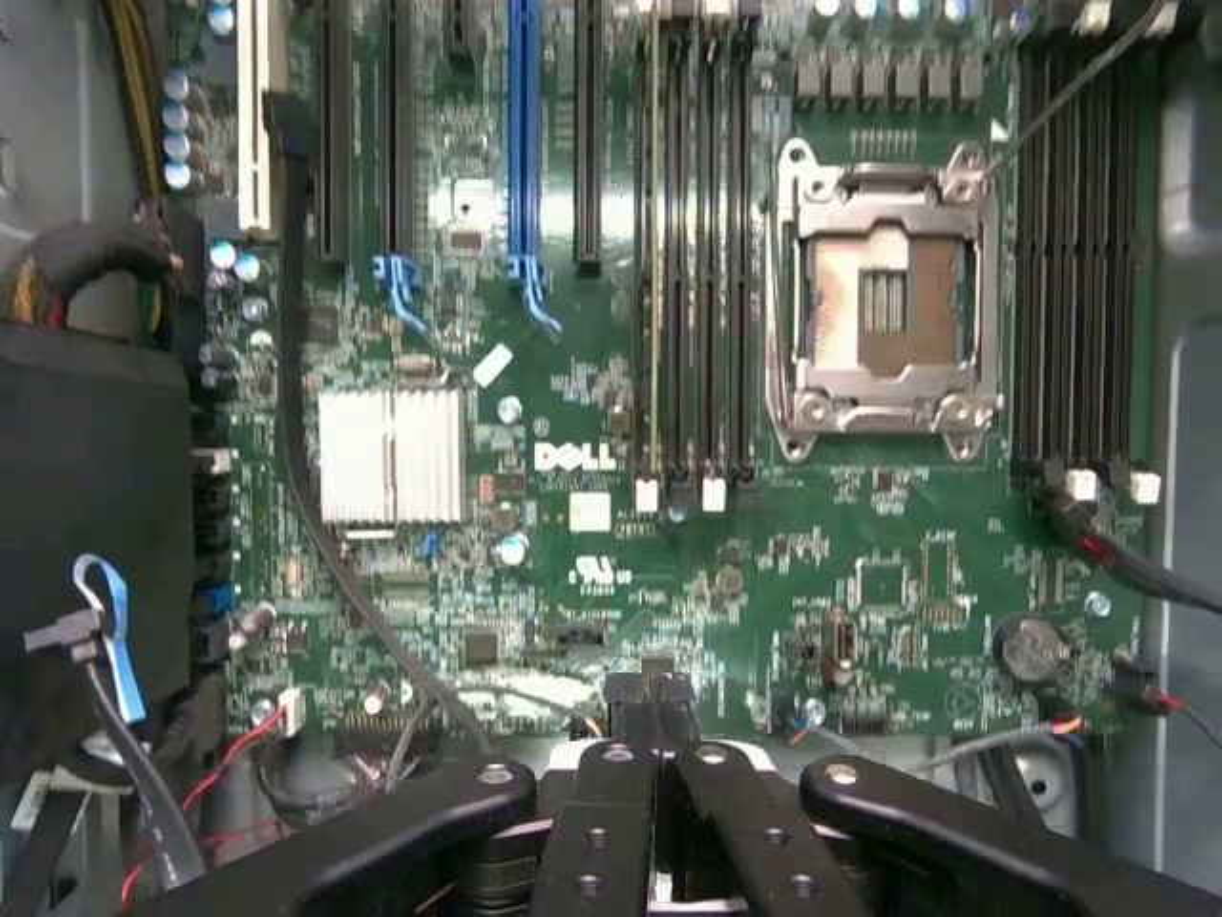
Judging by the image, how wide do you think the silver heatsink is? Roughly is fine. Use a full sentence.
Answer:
To grasp the silver heatsink, the gripper must open about 4 cm.
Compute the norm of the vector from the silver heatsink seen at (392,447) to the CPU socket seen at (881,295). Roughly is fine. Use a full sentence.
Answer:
In the real scene, the silver heatsink seen at (392,447) and the CPU socket seen at (881,295) are separated by 16 cm, point to point.
